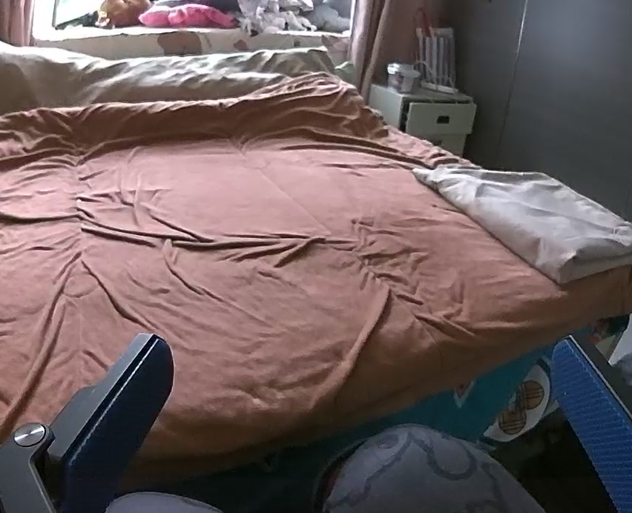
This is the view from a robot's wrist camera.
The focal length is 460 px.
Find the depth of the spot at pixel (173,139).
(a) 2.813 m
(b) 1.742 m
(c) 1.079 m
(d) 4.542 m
c

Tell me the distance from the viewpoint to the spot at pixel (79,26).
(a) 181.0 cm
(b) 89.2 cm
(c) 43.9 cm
a

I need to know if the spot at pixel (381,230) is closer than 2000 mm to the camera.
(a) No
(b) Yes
b

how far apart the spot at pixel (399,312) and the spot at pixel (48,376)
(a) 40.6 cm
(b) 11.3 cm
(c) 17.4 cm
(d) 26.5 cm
a

